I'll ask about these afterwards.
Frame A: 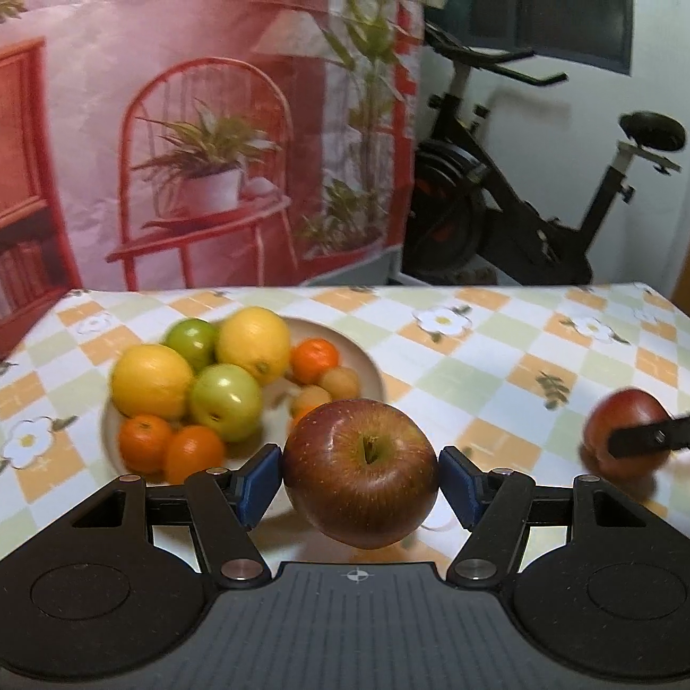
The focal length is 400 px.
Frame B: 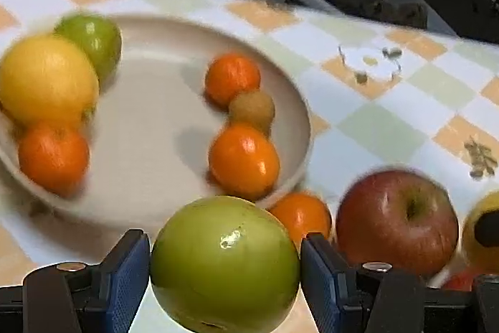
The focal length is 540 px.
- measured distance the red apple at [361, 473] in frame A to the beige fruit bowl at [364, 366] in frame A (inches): 6.3
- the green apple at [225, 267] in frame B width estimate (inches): 1.7
